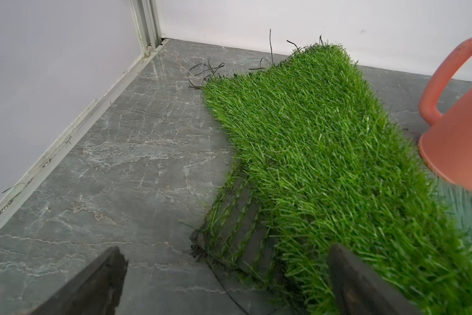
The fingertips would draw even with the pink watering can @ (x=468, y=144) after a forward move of 10.5 cm.
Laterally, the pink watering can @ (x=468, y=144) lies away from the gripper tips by 22.4 cm to the right.
